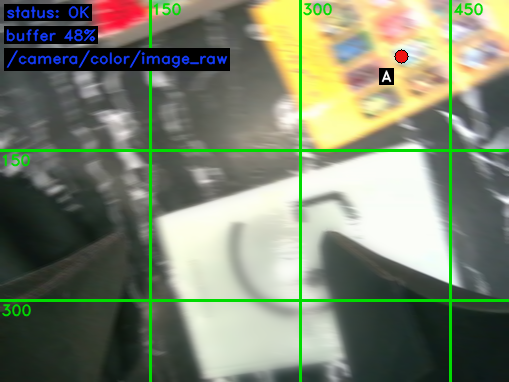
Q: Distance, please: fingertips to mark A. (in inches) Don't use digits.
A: Eight inches.
